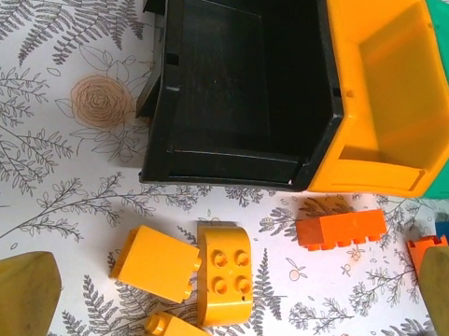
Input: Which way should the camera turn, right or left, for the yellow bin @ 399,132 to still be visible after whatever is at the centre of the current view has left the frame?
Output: right
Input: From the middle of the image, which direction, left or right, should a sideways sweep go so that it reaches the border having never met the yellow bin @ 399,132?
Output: left
